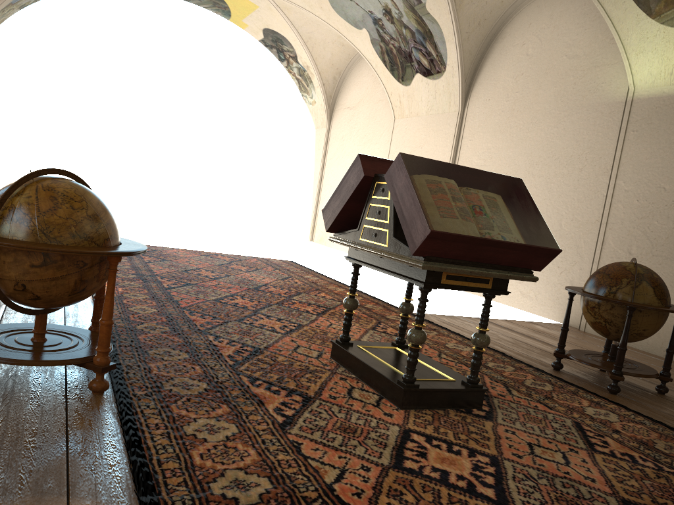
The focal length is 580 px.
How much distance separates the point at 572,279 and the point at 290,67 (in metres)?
14.2

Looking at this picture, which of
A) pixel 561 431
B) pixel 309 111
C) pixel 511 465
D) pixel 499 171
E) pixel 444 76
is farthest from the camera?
pixel 309 111

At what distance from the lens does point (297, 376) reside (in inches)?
194

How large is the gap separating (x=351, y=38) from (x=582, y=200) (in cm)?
893

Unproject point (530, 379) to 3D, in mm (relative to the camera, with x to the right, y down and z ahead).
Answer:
(2015, 1203, 6066)

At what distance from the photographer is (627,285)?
6.20 meters

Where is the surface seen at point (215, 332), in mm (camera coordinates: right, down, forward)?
(-1235, 695, 5935)

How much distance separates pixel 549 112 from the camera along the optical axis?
11.6 m

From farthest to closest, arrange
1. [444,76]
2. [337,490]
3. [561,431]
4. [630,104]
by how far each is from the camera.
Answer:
[444,76] > [630,104] > [561,431] > [337,490]

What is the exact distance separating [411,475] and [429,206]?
1.84m

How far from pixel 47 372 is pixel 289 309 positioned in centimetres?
391

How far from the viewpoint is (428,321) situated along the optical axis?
8526 mm

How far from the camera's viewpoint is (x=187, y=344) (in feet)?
17.5

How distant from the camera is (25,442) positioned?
3096 mm

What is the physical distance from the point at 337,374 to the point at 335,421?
1.12 m

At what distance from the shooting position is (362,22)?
15.5 metres

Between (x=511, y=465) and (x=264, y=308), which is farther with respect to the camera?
(x=264, y=308)

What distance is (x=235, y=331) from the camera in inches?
242

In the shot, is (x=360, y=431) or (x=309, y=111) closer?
(x=360, y=431)

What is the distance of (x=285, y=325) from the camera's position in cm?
675

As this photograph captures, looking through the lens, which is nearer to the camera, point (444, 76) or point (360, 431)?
point (360, 431)

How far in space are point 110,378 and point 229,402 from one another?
901 mm

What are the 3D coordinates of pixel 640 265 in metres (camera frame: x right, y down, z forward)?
(3.32, 0.02, 6.39)
